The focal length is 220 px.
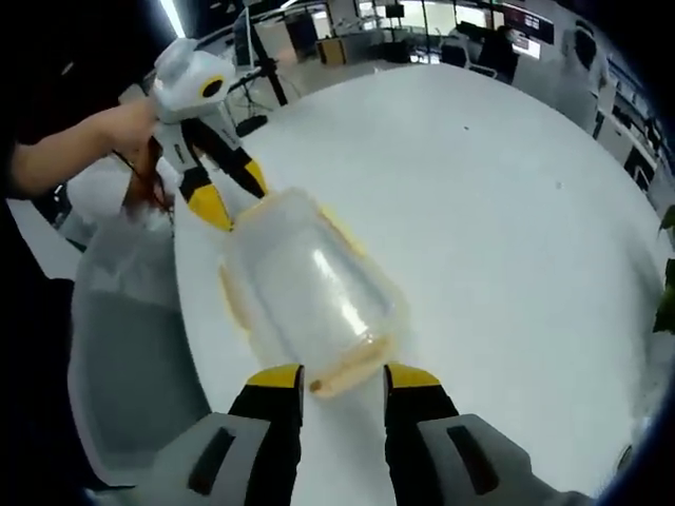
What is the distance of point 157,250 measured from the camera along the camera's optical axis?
1.198 feet

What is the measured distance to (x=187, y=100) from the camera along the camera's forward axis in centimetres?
13.0

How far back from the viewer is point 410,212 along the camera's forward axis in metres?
0.264

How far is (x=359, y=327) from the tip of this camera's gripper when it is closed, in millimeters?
85

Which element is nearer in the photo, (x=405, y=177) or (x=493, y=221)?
(x=493, y=221)

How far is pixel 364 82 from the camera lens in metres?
0.558

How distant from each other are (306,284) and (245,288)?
83 mm

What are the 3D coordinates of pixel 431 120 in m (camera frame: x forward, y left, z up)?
(0.365, -0.185, 0.287)

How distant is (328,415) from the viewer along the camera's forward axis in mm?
174

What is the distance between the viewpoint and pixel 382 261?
9.43 inches

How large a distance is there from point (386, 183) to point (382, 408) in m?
0.274

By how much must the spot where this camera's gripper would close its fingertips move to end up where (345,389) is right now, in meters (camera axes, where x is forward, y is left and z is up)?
(0.056, 0.008, -0.065)

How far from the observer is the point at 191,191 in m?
0.157

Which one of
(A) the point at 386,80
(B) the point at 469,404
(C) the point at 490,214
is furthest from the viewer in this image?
(A) the point at 386,80

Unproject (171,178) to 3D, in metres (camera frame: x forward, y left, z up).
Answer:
(0.145, 0.150, 0.072)

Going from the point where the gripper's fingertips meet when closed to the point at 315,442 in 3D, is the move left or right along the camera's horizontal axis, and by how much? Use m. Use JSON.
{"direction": "left", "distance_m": 0.036}

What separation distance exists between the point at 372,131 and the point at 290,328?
37.0cm

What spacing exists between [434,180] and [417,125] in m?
0.170

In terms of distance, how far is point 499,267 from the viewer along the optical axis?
205 mm

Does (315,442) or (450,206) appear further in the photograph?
(450,206)

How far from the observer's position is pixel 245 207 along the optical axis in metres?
0.337

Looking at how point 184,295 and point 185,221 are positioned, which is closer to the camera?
point 184,295

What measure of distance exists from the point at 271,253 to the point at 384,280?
0.145 m

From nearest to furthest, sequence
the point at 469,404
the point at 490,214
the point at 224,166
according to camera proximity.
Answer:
the point at 469,404, the point at 224,166, the point at 490,214

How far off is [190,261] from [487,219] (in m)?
0.445

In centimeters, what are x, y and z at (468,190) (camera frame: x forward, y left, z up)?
(26.3, -17.6, 9.7)

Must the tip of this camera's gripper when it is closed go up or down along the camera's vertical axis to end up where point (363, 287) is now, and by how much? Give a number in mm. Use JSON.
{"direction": "up", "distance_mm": 27}
